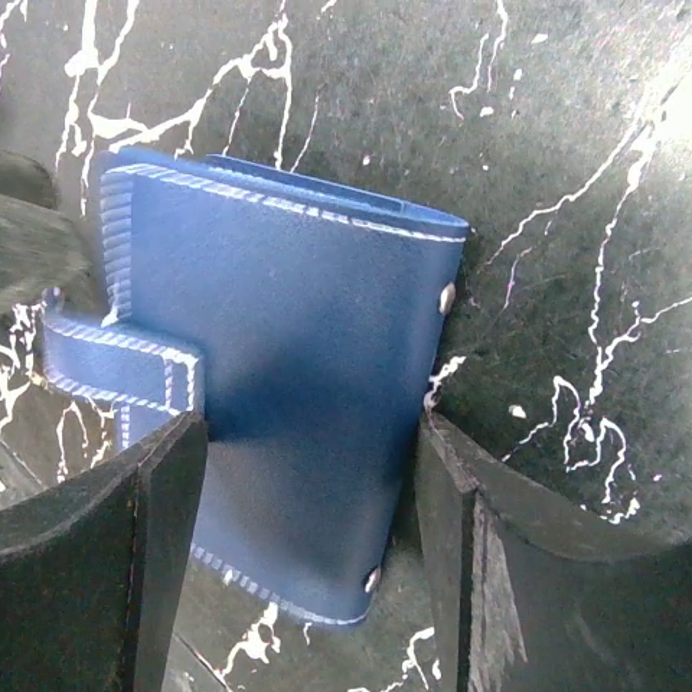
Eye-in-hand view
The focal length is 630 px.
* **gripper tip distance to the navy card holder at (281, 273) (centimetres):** 3.9
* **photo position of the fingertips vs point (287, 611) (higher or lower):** higher
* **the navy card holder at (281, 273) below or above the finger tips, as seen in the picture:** above
